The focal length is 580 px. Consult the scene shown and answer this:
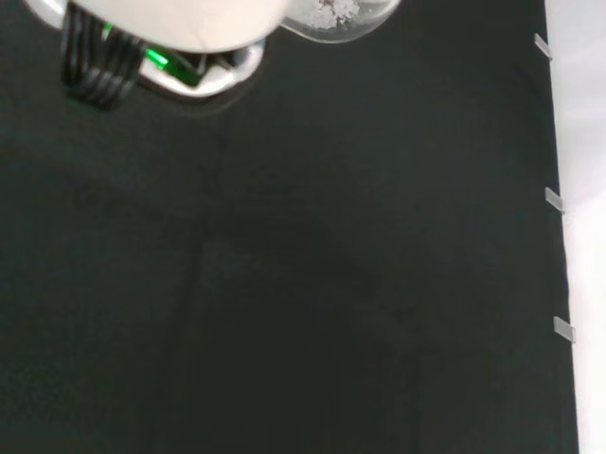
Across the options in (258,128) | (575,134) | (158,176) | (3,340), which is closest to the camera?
(3,340)

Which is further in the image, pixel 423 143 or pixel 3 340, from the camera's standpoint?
pixel 423 143

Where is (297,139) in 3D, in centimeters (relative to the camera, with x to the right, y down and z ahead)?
(-0.6, -6.9, 44.7)

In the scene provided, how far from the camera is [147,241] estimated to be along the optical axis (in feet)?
1.113

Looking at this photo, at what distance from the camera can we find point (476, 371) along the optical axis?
0.533 meters

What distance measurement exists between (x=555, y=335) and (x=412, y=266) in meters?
0.252

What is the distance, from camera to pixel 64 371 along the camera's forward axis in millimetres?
291

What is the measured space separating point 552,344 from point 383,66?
357mm

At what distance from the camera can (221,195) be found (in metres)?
0.384

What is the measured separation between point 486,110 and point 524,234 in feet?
0.492

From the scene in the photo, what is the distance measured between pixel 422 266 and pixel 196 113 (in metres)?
0.247

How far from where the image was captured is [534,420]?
57.9 cm

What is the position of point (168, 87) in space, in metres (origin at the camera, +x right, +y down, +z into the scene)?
(-0.089, -0.091, 0.376)

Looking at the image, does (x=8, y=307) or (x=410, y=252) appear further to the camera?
(x=410, y=252)

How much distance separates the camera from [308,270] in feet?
1.381

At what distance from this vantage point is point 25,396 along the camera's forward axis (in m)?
0.277

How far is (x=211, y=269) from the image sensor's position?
365 mm

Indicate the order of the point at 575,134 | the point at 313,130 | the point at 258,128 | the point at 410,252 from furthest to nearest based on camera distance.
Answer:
the point at 575,134 > the point at 410,252 > the point at 313,130 > the point at 258,128

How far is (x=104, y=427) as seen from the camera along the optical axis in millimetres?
298

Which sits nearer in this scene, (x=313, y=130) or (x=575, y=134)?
(x=313, y=130)

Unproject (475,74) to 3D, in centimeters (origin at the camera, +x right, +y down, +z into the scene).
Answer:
(19.8, -18.0, 67.8)

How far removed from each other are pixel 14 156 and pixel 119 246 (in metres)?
0.070

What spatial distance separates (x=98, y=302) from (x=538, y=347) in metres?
0.481
